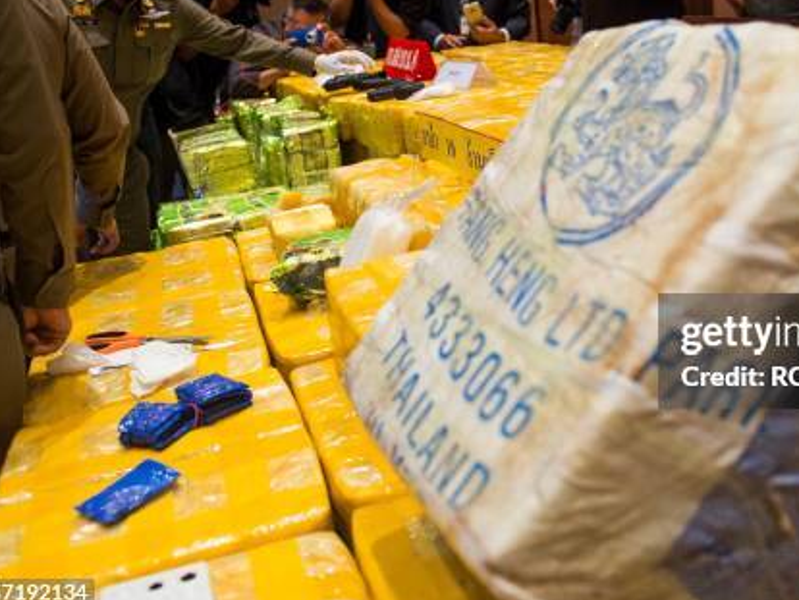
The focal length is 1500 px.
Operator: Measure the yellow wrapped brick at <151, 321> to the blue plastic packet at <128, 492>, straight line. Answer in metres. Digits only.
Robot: 0.67
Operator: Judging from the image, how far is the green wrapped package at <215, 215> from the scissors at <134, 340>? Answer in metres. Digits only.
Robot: 0.87
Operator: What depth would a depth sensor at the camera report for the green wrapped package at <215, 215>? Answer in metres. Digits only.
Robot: 3.24
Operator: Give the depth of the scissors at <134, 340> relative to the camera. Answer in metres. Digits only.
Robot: 2.39
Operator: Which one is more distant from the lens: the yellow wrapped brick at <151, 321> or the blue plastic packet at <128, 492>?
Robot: yellow wrapped brick
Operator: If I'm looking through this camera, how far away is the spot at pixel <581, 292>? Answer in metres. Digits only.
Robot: 1.47
